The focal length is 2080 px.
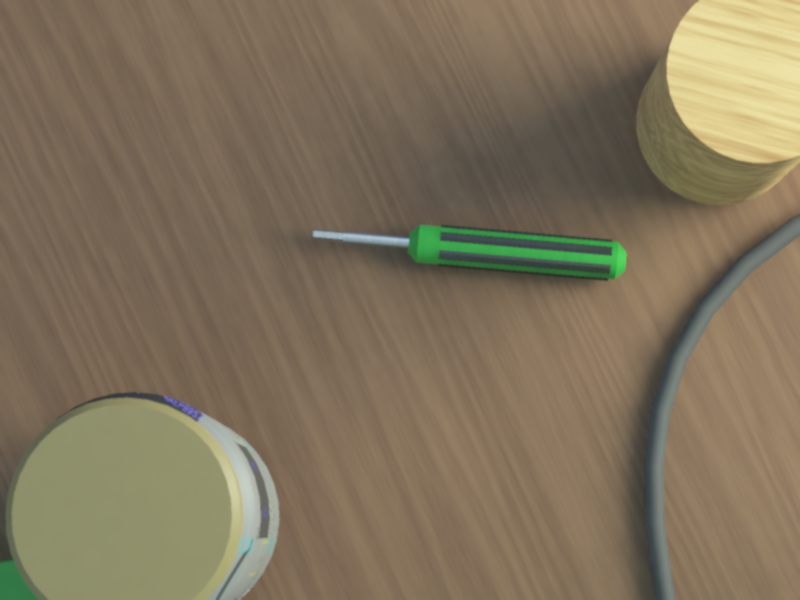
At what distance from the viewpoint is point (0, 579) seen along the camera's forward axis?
0.64 metres

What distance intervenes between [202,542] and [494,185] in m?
0.20

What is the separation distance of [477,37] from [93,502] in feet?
0.76

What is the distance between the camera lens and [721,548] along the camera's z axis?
2.217ft

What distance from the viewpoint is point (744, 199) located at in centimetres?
68.1

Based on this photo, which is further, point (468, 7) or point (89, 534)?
point (468, 7)

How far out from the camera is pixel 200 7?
695mm

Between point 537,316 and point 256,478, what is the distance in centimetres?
13.5

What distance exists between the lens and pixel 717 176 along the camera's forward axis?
639 millimetres

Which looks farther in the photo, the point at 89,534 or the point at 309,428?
the point at 309,428

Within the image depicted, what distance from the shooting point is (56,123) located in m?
0.69

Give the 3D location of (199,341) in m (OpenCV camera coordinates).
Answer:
(-0.066, 0.014, 0.683)

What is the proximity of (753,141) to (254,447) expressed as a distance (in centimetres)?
19.1

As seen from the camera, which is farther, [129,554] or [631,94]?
[631,94]

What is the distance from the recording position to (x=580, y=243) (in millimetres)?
675

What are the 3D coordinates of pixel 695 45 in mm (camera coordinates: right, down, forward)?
(87, -75, 612)

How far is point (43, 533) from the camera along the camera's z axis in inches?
21.30

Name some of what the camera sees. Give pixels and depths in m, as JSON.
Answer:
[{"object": "jar", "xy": [140, 505], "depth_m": 0.542}]
